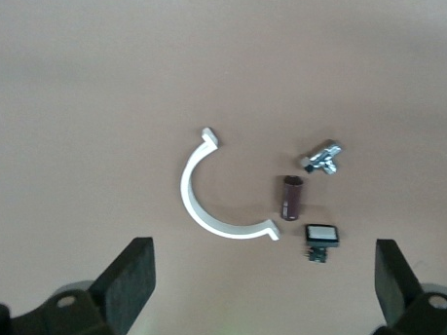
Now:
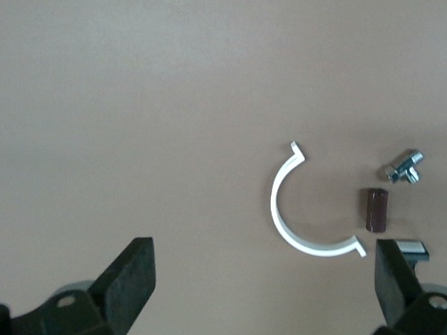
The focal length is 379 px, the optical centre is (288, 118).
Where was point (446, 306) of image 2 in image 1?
on the gripper
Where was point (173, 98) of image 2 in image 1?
[72, 76]
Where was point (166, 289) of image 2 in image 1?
[80, 262]
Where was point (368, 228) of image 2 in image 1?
[282, 213]
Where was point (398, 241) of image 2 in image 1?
[312, 225]
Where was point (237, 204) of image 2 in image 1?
[148, 186]
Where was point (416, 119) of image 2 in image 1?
[337, 109]
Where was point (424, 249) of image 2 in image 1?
[335, 234]
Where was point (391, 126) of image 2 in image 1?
[311, 115]
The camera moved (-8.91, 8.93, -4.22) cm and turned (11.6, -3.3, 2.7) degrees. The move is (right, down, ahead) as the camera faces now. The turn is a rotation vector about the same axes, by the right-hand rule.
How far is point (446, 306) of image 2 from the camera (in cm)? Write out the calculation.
Same point in image 1: it moves with the camera, so can't triangulate
Estimated depth ≈ 10.2 cm
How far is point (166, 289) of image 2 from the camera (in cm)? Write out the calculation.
Same point in image 1: (80, 262)
Lens distortion: small
With the camera's turn undone = (80, 262) rotated by (-11.6, 3.3, -2.7) degrees = (96, 363)
Disparity in y = 363 − 289 = 74 px
Pixels from centre = 363 − 118 = 245 px
Depth = (focal length × move down − pixels from centre × move ahead) / disparity = (379 × 8.93 − 245 × (-4.22)) / 74 = (3384.47 − (-1033.9)) / 74 = 4418.37 / 74 = 59.7 cm
